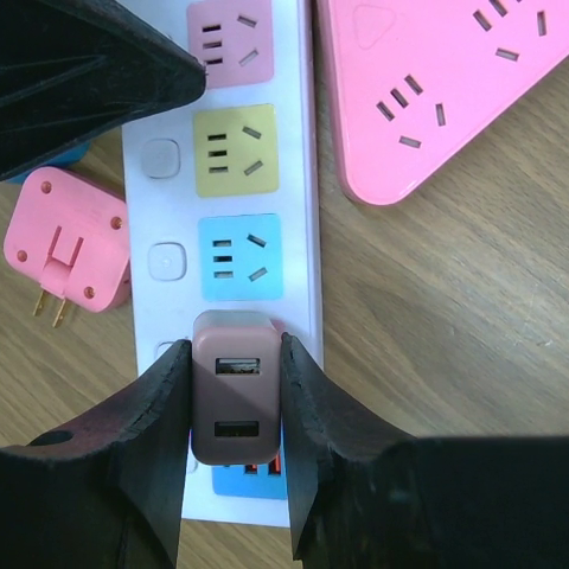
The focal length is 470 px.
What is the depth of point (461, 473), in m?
0.033
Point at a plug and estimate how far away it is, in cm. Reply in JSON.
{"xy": [66, 240], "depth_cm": 21.6}
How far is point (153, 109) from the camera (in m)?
0.149
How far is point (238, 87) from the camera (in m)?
0.176
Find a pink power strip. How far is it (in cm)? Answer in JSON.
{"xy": [424, 71], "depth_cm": 15.7}
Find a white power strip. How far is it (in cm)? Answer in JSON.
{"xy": [203, 257], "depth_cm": 18.7}
